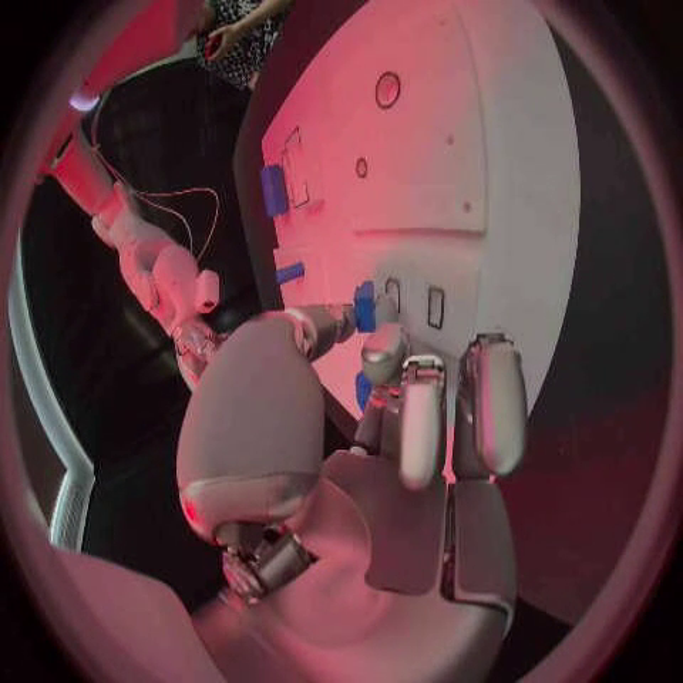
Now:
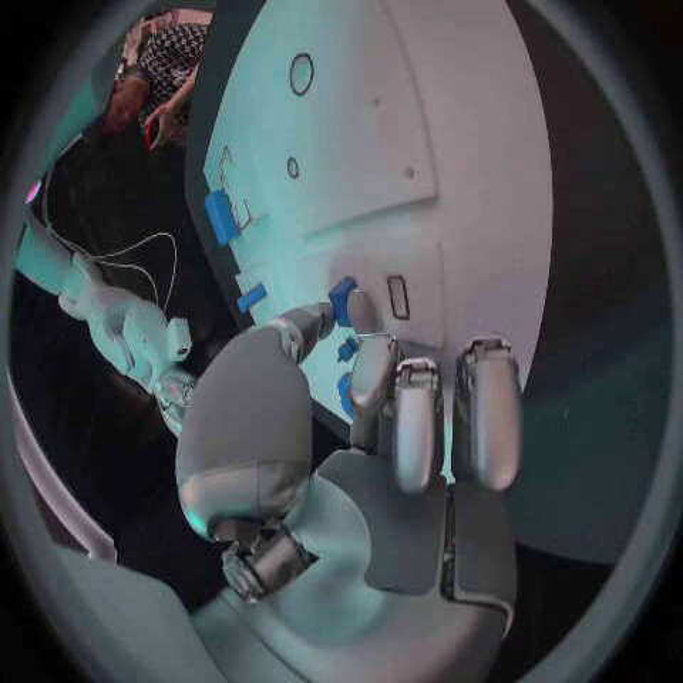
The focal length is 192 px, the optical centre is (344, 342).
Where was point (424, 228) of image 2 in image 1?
[468, 256]
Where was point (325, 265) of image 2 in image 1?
[372, 262]
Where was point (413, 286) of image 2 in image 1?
[450, 301]
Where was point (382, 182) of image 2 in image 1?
[441, 207]
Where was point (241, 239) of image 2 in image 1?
[287, 217]
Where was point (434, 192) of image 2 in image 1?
[483, 228]
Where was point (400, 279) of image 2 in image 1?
[440, 292]
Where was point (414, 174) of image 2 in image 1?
[470, 209]
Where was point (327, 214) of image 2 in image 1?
[386, 218]
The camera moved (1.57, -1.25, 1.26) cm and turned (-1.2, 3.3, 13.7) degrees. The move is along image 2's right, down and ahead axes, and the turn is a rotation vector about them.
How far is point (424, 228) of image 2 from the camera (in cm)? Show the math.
Match in image 1: (468, 256)
Lens distortion: too large to triangulate
Depth ≈ 8.5 cm
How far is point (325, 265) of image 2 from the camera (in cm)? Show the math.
Match in image 1: (372, 262)
Lens distortion: too large to triangulate
Depth ≈ 14.3 cm
